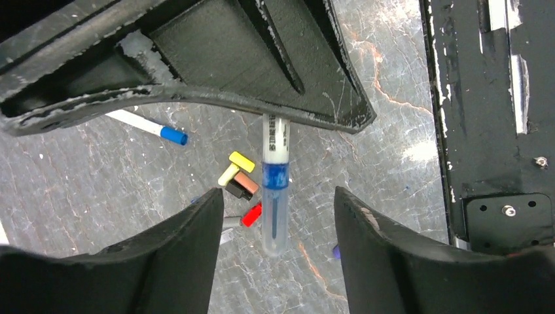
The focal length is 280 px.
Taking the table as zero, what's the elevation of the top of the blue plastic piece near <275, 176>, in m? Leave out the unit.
0.204
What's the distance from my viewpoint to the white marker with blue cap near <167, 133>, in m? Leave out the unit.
0.353
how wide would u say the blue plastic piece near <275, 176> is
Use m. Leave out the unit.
0.011
